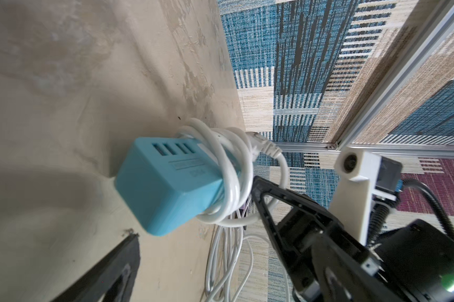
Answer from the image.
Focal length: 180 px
Input: Depth estimate for the blue power strip at (x=168, y=182), please. A rough figure will do. Answer in a sentence.
Output: I'd say 89 mm.
Input: What's the image-vertical offset of the blue power strip at (x=168, y=182) from the gripper's line in the wrist camera? A rough figure will do. Tell me briefly.
Output: Target offset 30 mm up.
Input: How far must I translate sideways so my jaws align with the blue power strip at (x=168, y=182)? A rough figure will do. Tell me briefly.
Output: Close to 30 mm to the left.
